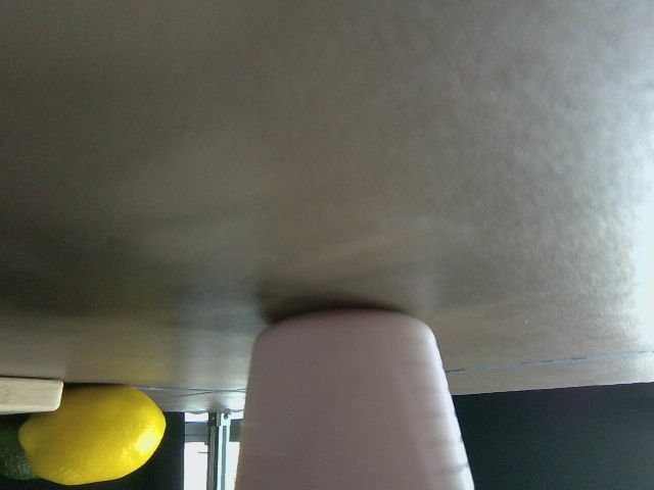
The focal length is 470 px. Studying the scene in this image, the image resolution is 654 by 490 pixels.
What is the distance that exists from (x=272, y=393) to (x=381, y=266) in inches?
1.96

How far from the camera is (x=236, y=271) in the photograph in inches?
3.82

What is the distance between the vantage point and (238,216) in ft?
0.236

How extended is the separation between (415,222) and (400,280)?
34mm

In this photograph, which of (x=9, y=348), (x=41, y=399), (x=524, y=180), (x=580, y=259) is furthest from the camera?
(x=41, y=399)

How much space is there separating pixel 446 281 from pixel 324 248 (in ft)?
0.127

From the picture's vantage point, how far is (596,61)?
4.3cm

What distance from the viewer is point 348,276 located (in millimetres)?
104

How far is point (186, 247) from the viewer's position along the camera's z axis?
8.3cm

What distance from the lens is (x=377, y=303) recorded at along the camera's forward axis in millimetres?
130

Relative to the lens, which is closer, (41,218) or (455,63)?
(455,63)

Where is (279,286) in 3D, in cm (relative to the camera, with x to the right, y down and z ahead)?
(-1.1, 1.0, 10.9)

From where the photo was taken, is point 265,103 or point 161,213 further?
point 161,213

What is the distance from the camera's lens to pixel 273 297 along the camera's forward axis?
119 mm

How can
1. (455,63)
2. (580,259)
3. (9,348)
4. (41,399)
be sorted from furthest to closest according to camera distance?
(41,399) → (9,348) → (580,259) → (455,63)

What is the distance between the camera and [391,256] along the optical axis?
9.3 cm

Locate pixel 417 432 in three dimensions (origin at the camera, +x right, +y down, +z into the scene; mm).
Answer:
(21, 45, 113)

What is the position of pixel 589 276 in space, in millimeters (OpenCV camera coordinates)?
(62, 8, 112)

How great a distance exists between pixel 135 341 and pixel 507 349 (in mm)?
172

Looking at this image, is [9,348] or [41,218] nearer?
[41,218]

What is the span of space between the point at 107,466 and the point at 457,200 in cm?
30.4

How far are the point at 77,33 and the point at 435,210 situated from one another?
52 mm

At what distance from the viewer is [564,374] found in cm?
40.9
